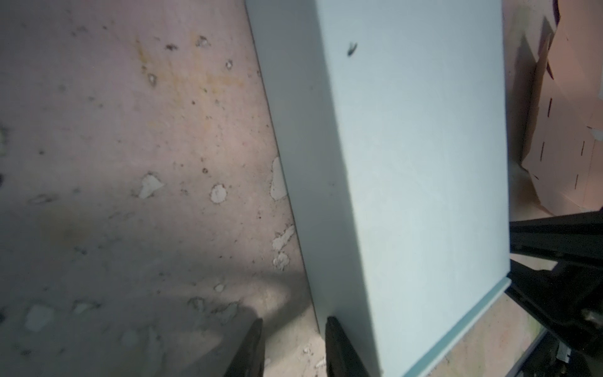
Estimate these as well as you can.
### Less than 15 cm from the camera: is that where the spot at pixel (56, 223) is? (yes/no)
yes

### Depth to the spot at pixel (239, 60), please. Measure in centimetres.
8.6

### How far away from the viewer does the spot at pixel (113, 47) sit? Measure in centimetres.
6.9

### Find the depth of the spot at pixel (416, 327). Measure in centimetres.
9.0

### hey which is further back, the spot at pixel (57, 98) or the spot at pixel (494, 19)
spot at pixel (494, 19)

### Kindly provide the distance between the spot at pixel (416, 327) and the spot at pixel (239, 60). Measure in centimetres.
12.8

